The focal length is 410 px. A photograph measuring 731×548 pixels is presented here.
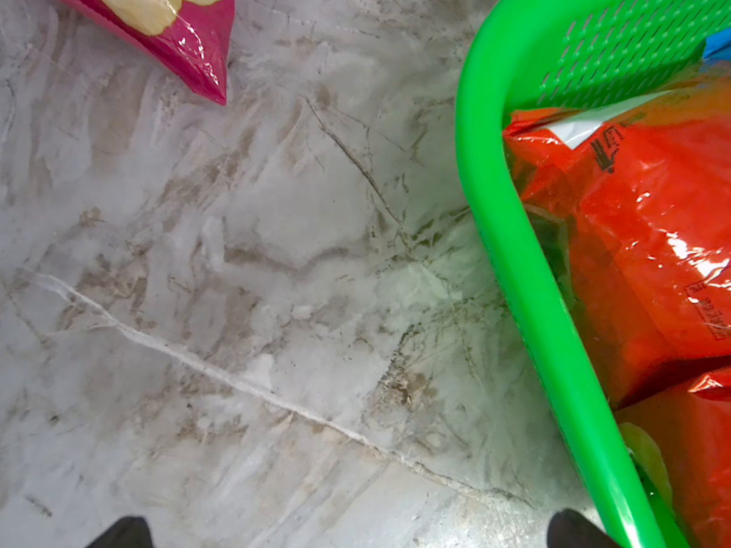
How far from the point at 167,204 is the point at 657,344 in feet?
0.802

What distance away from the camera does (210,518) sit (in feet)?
0.670

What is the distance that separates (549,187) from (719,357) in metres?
0.087

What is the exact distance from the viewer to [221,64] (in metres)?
0.214

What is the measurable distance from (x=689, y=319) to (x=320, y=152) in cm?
18.8

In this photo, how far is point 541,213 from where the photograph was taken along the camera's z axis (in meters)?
0.174

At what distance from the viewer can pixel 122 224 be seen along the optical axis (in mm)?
227

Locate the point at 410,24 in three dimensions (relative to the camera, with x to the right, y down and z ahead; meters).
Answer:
(0.027, -0.141, 0.260)

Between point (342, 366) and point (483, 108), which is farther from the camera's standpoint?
point (342, 366)

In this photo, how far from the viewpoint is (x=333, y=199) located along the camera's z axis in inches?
9.37

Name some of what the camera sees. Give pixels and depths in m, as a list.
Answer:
- larger magenta-pink bag (175, 28): 0.196 m
- basket (517, 275): 0.138 m

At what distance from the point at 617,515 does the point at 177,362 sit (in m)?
0.203

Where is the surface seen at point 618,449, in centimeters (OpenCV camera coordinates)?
(7.9, 5.2, 13.0)

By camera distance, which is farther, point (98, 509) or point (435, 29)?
point (435, 29)

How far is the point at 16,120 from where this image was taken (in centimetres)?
23.2

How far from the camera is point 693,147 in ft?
0.493

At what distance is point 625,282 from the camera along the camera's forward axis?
16.0 centimetres

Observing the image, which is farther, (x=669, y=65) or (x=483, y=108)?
(x=669, y=65)
